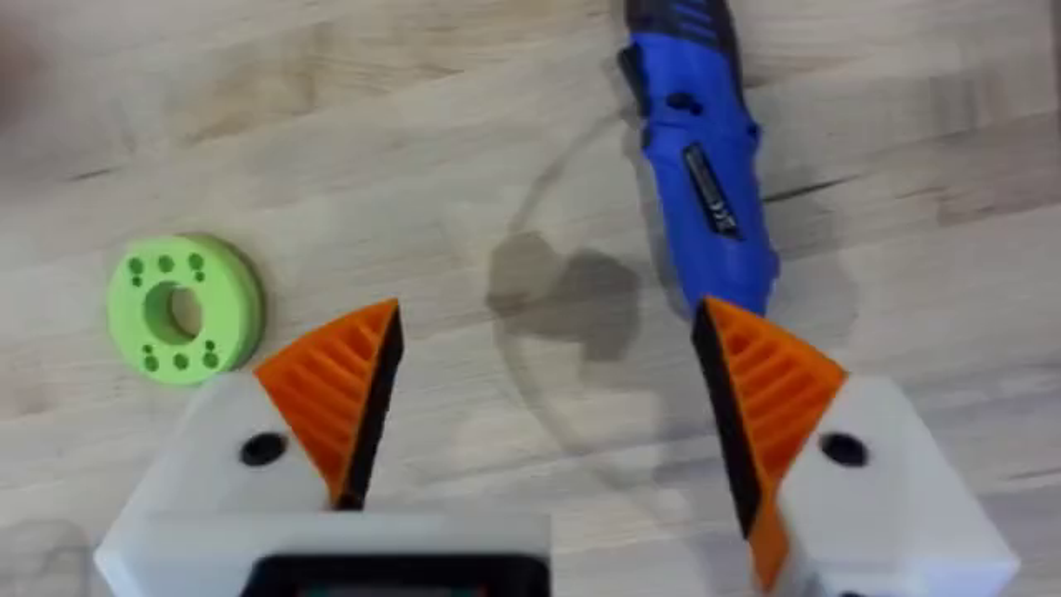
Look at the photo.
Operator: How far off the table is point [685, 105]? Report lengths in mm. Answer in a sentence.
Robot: Its height is 39 mm.
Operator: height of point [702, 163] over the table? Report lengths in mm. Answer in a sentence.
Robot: Its height is 43 mm.
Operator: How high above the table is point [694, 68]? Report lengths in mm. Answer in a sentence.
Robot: It's 39 mm up.
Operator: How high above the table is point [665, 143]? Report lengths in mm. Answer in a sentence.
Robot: Its height is 38 mm.
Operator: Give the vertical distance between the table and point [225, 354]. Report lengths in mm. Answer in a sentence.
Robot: Its height is 22 mm.
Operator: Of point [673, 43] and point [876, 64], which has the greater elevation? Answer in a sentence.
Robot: It's point [673, 43].
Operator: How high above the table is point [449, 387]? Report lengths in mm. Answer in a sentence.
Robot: It's 0 mm up.
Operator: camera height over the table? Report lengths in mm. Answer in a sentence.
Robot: It's 336 mm up.
